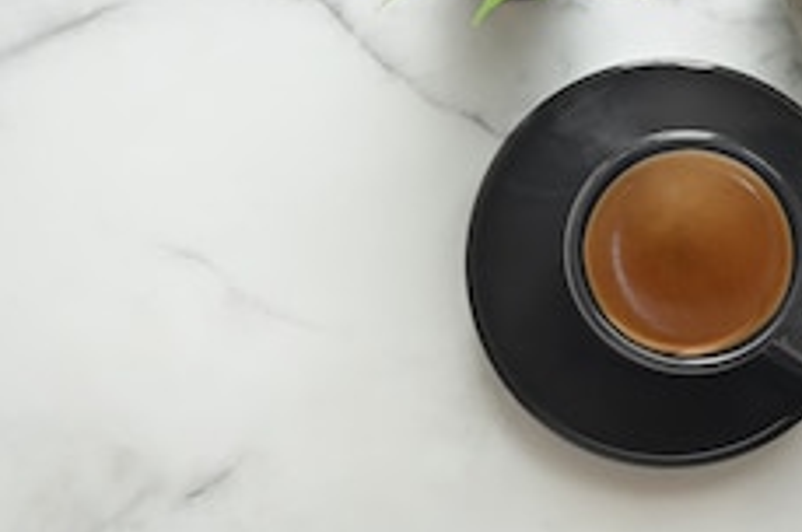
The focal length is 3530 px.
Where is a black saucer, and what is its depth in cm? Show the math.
Pixel: (548, 299)
Edge pixels: (572, 439), (740, 75)
Size in the image = √((740 - 572)² + (439 - 75)²) = 401 px
Physical size ≈ 11.8 cm
Distance = focal length · physical size / size in the image = 3530 · 11.8 / 401 = 103.9 cm
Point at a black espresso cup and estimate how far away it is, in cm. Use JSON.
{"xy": [691, 257], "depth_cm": 102.6}
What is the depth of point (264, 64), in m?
1.058
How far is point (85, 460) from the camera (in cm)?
106.5
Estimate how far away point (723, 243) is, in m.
1.023
